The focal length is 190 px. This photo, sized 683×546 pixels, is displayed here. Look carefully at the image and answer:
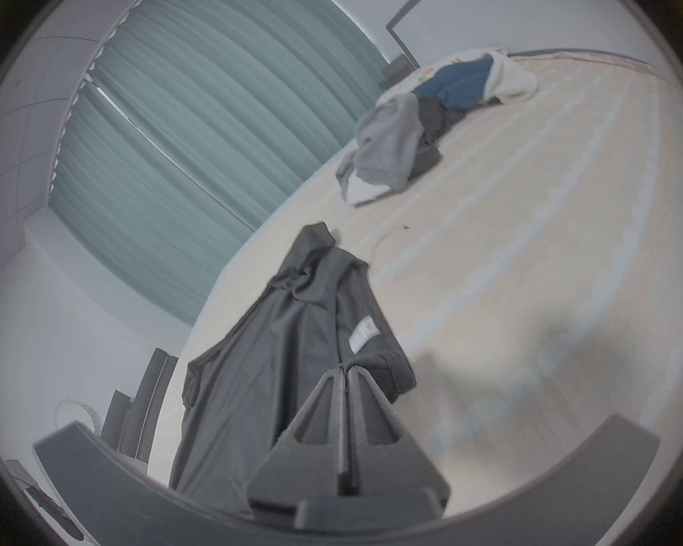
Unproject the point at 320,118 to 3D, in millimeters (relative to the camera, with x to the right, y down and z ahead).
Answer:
(-152, -1104, 1153)

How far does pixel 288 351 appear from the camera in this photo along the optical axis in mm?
218

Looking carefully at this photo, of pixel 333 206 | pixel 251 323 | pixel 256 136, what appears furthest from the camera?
pixel 256 136

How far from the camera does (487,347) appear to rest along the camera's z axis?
0.340ft

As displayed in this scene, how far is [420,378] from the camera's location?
0.398 feet

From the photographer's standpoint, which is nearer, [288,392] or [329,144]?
[288,392]

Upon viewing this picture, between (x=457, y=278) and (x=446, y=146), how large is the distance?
0.895 ft

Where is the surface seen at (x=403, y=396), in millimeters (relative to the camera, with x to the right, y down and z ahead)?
(43, 85, 118)

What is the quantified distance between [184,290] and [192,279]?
0.218 metres

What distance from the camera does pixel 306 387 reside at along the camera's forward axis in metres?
0.179

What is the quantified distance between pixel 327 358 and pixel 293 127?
59.84 inches

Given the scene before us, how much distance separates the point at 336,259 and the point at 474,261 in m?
0.162

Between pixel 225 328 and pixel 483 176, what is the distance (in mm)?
619

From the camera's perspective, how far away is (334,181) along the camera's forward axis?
1.936 feet

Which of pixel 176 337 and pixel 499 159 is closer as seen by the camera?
pixel 499 159

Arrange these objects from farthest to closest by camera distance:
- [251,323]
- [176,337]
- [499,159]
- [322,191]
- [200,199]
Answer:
[176,337] → [200,199] → [322,191] → [251,323] → [499,159]

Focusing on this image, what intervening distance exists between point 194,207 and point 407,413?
6.128 ft

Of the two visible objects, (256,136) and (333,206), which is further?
(256,136)

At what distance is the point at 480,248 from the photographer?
0.145 m

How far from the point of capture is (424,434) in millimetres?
96

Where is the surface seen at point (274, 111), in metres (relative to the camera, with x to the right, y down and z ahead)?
(-0.469, -1.122, 1.067)

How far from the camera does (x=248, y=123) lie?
1.076m

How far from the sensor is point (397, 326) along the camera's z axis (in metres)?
0.161
